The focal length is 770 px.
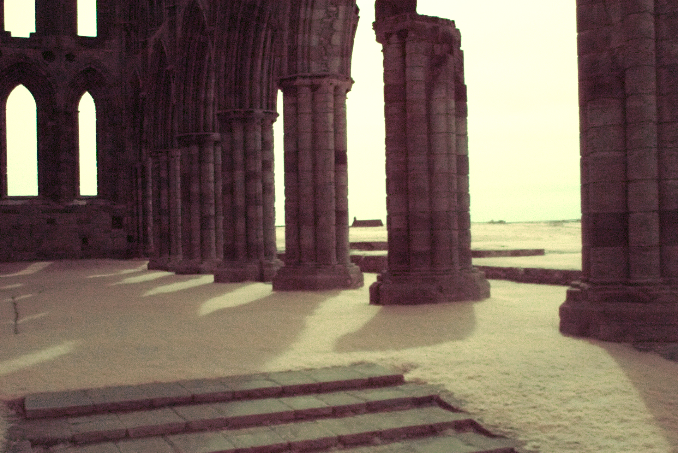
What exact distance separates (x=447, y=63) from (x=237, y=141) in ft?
23.0

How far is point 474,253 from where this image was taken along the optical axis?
1939 cm

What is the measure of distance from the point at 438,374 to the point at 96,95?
2674cm

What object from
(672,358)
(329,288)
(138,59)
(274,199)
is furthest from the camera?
(138,59)

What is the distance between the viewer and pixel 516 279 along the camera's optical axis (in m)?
14.3

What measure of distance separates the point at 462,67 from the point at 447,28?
2.53 ft

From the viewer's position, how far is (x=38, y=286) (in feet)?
53.6

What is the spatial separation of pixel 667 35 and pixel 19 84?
26.7m

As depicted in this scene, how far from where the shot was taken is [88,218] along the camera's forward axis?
29233 mm

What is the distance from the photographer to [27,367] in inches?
250

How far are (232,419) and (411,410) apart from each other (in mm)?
1249

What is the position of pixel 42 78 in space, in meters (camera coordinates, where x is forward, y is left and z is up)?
(29.11, 11.19, 5.57)

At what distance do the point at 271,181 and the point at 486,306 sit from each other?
8.30 m

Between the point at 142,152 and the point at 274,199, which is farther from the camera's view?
the point at 142,152

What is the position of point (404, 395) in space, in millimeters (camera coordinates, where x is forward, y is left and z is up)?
(5465, -470, -1213)

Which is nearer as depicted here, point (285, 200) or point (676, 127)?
point (676, 127)

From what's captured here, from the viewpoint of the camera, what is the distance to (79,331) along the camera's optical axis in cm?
856

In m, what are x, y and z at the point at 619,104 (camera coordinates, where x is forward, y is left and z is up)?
(7.42, -2.71, 1.18)

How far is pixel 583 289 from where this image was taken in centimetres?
763

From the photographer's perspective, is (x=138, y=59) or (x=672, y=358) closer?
(x=672, y=358)

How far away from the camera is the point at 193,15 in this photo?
20277 mm

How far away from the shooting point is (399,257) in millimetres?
11317

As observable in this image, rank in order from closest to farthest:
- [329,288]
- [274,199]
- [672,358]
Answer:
1. [672,358]
2. [329,288]
3. [274,199]
